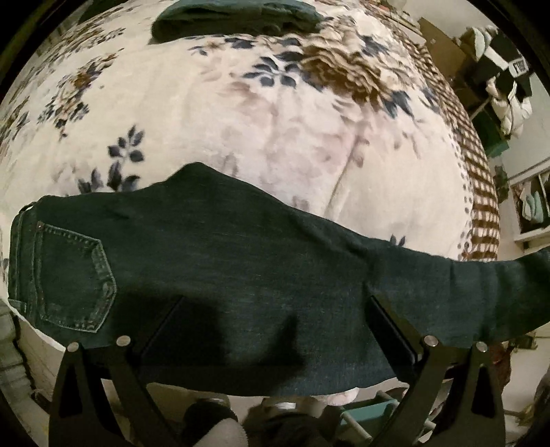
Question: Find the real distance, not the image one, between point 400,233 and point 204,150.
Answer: 24.2 centimeters

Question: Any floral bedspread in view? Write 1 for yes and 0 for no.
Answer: 1

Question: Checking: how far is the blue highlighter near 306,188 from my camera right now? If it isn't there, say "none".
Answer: none

